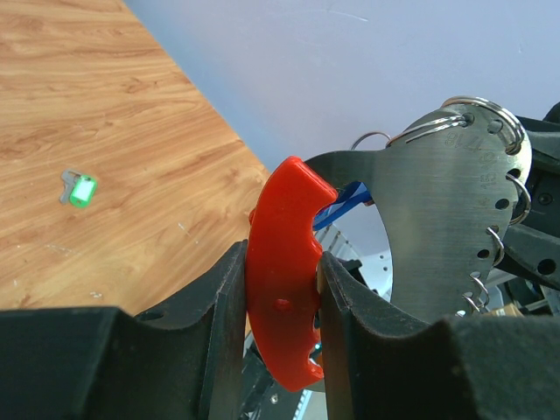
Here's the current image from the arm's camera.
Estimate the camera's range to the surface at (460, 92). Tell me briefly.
Looking through the camera, the surface at (460, 92) is about 60.9 cm away.
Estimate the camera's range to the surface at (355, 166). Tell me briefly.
Looking through the camera, the surface at (355, 166) is about 10.6 cm away.
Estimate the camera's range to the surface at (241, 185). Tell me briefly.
Looking through the camera, the surface at (241, 185) is about 66.0 cm away.
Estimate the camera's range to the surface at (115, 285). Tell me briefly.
Looking through the camera, the surface at (115, 285) is about 39.5 cm away.
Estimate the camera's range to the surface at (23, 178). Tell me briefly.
Looking through the camera, the surface at (23, 178) is about 38.7 cm away.
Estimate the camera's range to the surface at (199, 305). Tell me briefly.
Looking through the camera, the surface at (199, 305) is about 8.2 cm away.
